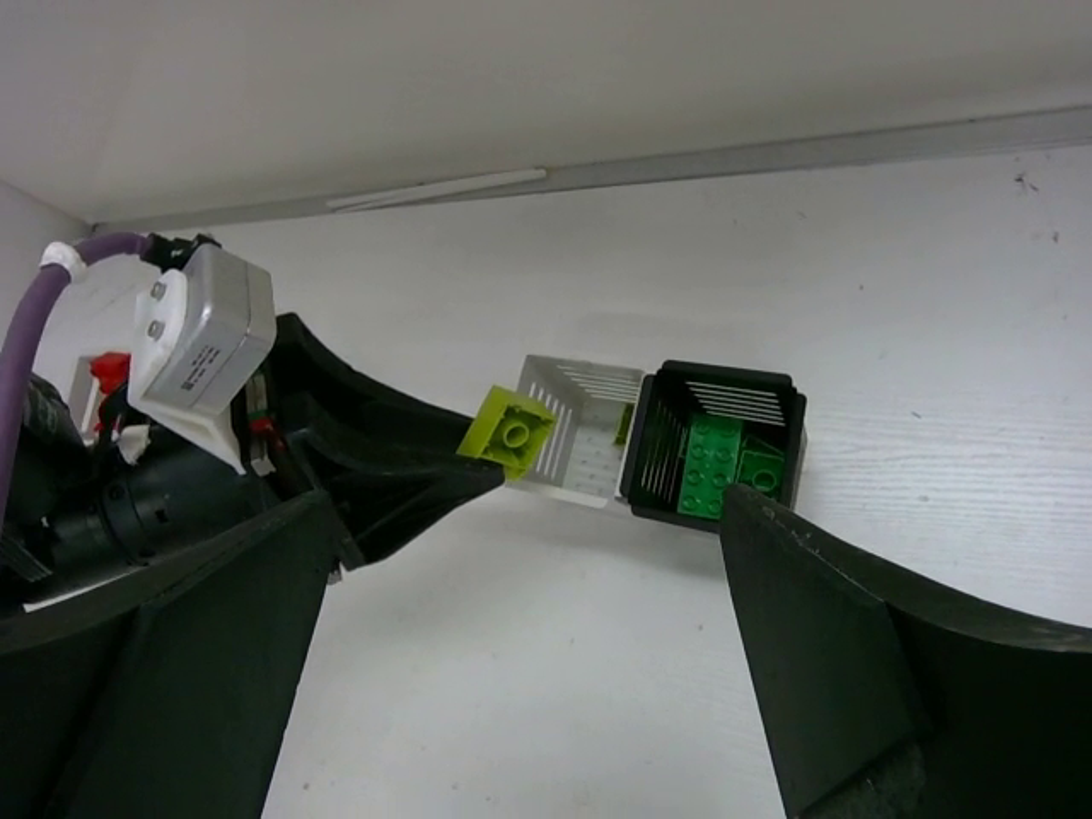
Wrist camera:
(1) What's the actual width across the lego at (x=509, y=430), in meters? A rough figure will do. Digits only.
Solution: 0.04
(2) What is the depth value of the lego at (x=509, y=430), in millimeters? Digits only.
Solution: 324
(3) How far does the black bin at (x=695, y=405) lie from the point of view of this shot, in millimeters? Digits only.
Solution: 412
